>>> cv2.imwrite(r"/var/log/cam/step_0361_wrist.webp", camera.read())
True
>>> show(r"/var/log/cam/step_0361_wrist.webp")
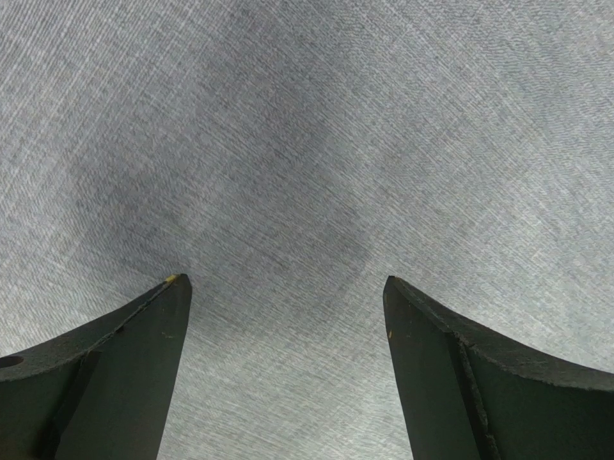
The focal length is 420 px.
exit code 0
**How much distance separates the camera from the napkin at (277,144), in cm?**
Along the camera's viewing axis, the napkin at (277,144) is 14.5cm out.

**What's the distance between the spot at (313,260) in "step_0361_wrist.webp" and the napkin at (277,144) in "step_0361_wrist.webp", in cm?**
Straight-line distance, the spot at (313,260) in "step_0361_wrist.webp" to the napkin at (277,144) in "step_0361_wrist.webp": 4.8cm.

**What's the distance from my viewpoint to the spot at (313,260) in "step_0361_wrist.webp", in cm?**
Along the camera's viewing axis, the spot at (313,260) in "step_0361_wrist.webp" is 16.5cm out.

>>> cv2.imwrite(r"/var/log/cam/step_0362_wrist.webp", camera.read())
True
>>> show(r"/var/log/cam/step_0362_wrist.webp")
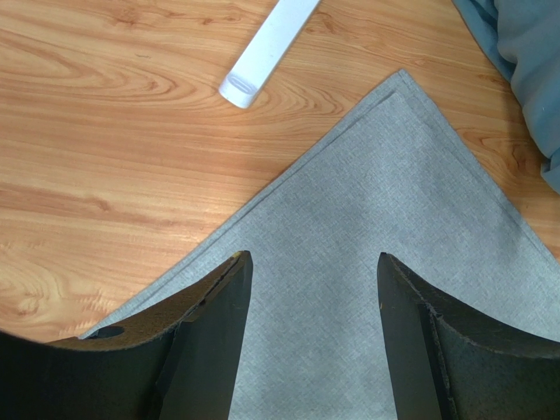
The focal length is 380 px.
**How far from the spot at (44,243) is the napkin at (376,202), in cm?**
distance from the napkin at (376,202) to the spot at (44,243) is roughly 29.8cm

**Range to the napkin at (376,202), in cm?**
Judging by eye, the napkin at (376,202) is 36.8cm from the camera.

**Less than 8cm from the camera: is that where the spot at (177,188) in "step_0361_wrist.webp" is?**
No.

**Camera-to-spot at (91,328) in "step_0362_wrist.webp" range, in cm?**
The distance from the camera to the spot at (91,328) in "step_0362_wrist.webp" is 33.8cm.

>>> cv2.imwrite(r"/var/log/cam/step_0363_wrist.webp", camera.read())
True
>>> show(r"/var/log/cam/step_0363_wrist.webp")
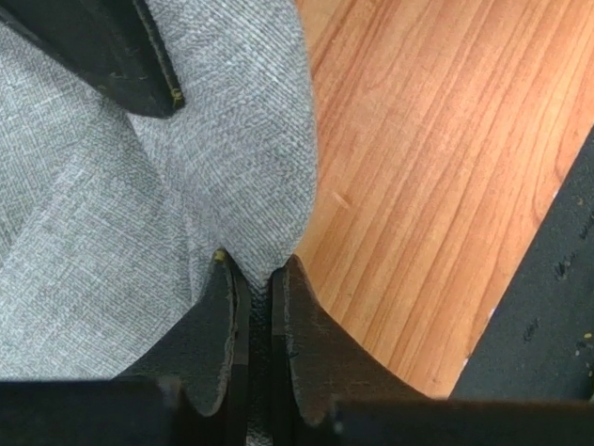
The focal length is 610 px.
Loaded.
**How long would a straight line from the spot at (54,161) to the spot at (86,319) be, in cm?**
Straight-line distance, the spot at (54,161) to the spot at (86,319): 4.3cm.

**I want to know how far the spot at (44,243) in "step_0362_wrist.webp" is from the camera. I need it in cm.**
The photo places the spot at (44,243) in "step_0362_wrist.webp" at a depth of 33.7cm.

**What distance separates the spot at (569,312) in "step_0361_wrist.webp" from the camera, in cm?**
The spot at (569,312) in "step_0361_wrist.webp" lies at roughly 21.4cm from the camera.

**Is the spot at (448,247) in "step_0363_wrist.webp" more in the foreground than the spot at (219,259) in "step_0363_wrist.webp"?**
No.

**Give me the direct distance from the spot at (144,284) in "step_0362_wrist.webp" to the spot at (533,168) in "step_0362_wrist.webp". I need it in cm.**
From the spot at (144,284) in "step_0362_wrist.webp" to the spot at (533,168) in "step_0362_wrist.webp" it is 41.4cm.

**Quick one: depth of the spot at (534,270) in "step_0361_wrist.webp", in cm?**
The range from the camera to the spot at (534,270) in "step_0361_wrist.webp" is 19.8cm.

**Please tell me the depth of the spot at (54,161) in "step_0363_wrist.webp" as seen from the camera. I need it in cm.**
The z-distance from the camera to the spot at (54,161) in "step_0363_wrist.webp" is 15.8cm.

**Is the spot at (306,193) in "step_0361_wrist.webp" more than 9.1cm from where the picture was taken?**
Yes.

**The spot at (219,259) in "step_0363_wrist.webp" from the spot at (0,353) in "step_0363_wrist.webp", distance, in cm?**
The real-world distance between the spot at (219,259) in "step_0363_wrist.webp" and the spot at (0,353) in "step_0363_wrist.webp" is approximately 7.4cm.

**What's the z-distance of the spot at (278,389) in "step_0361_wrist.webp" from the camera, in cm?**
The range from the camera to the spot at (278,389) in "step_0361_wrist.webp" is 18.2cm.

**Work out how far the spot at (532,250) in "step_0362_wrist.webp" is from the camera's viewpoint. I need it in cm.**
From the lens, the spot at (532,250) in "step_0362_wrist.webp" is about 38.4cm away.

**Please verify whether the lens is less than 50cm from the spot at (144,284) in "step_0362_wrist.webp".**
Yes.

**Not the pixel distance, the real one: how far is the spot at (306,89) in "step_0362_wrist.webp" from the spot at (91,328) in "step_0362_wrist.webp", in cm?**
Taking depth into account, the spot at (306,89) in "step_0362_wrist.webp" and the spot at (91,328) in "step_0362_wrist.webp" are 28.8cm apart.

